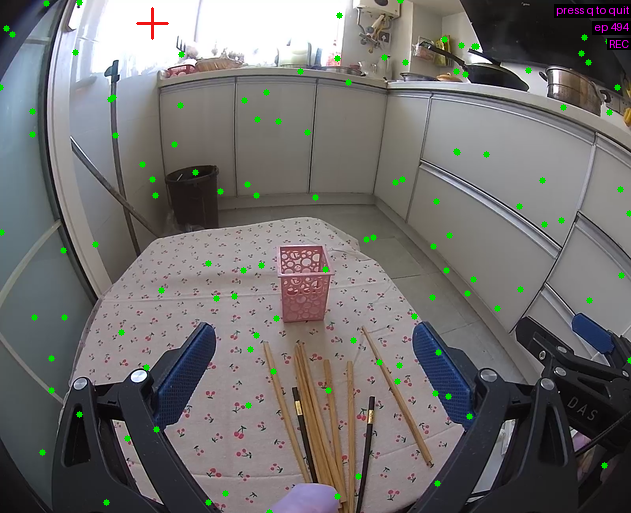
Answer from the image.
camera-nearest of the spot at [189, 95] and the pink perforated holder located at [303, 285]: The pink perforated holder located at [303, 285].
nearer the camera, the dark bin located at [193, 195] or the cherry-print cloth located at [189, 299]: The cherry-print cloth.
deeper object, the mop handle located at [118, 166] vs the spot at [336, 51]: The spot at [336, 51].
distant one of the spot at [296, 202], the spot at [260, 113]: The spot at [296, 202].
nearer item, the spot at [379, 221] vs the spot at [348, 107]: The spot at [348, 107].
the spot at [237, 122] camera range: 101.9 cm.
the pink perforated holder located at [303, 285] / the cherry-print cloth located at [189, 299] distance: 22.2 cm.
